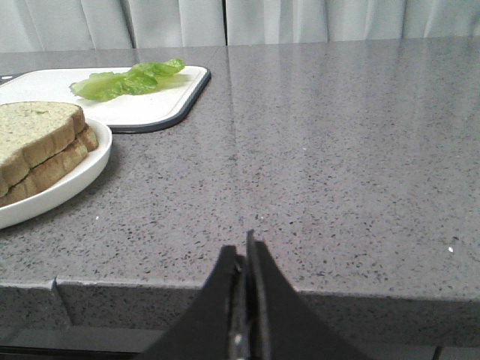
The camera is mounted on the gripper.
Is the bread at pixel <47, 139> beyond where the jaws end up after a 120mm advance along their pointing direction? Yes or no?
Yes

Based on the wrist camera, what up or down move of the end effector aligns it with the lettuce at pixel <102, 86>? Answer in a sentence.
Looking through the wrist camera, the vertical separation between the gripper's forward line and the lettuce at pixel <102, 86> is 7mm up.

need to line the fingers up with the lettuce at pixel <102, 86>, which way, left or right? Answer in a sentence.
To center on the lettuce at pixel <102, 86>, the arm must translate left.

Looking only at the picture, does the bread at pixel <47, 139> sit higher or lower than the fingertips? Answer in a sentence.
The bread at pixel <47, 139> is higher in the picture.

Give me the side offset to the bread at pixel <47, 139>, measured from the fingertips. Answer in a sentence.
The lateral move that lines the hand up with the bread at pixel <47, 139> is 154mm to the left.

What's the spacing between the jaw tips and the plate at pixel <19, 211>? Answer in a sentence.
Right now, the plate at pixel <19, 211> is 201mm from the gripper tips.

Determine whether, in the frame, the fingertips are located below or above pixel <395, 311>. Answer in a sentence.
In the frame, the fingertips are above pixel <395, 311>.

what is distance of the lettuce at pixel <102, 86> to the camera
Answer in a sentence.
From the lens, the lettuce at pixel <102, 86> is about 464mm away.

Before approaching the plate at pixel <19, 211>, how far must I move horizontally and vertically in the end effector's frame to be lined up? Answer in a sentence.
The alignment correction needed for the plate at pixel <19, 211> in gripper coordinates is 151mm to the left and 42mm down.

